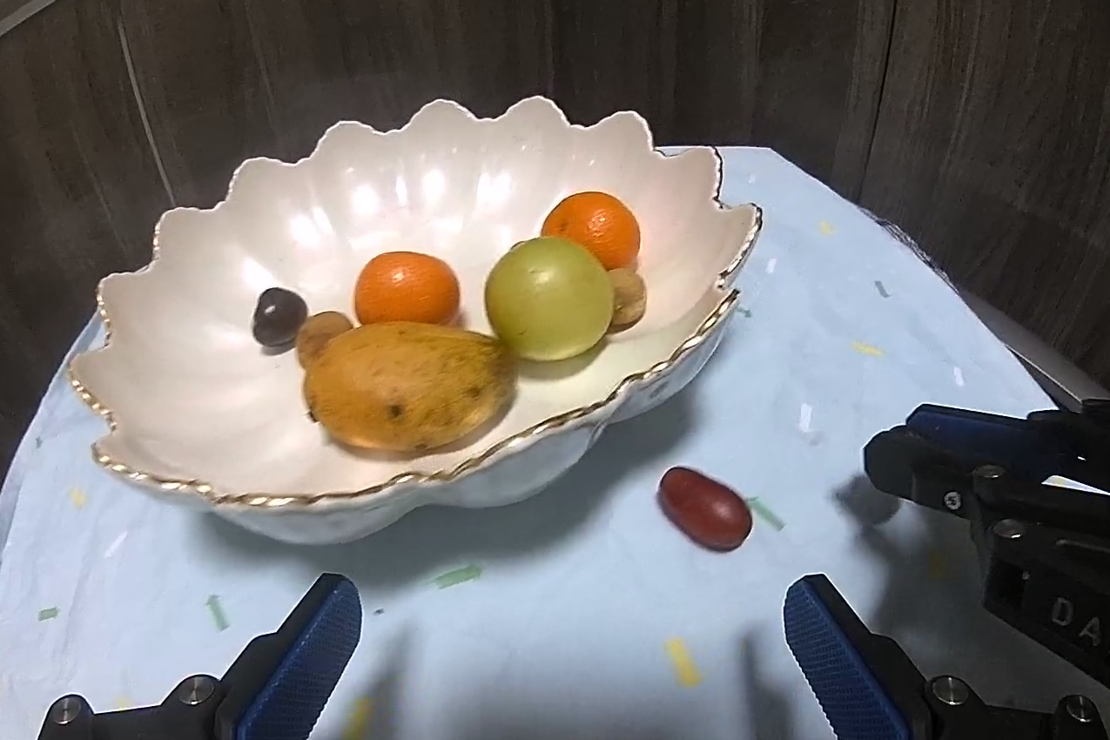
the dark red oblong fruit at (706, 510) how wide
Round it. Something like 0.02 m.
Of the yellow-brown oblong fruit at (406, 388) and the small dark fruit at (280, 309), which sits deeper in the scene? That's the small dark fruit.
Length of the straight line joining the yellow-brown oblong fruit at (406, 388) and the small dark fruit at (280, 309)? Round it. Somewhere around 0.10 m.
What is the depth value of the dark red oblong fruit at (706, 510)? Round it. 0.16 m or so.
